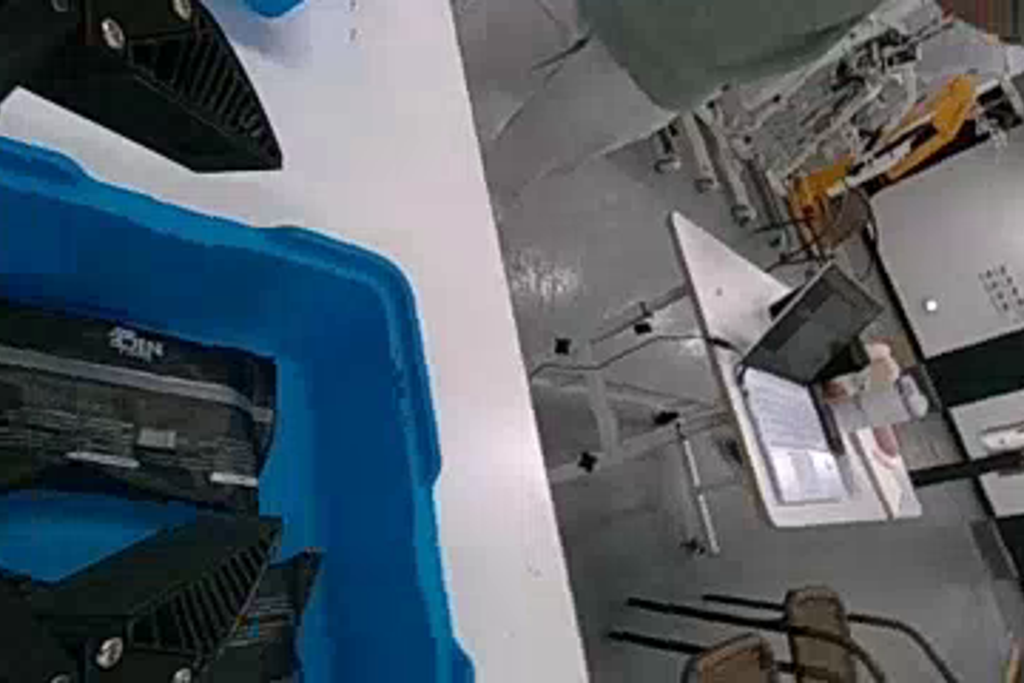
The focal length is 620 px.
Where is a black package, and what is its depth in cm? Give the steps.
Position in the image: (140, 416)
Opposite edges: (16, 398), (274, 420)
Size in the image = sqrt((274 - 16)**2 + (420 - 398)**2) = 259 px
Physical size ~ 10.9 cm
Distance from the camera = focal length * physical size / size in the image = 620 * 10.9 / 259 = 26.1 cm
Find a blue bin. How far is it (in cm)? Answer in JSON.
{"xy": [277, 291], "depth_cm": 31.6}
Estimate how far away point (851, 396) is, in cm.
135.0
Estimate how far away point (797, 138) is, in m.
4.83
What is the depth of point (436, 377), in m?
0.45
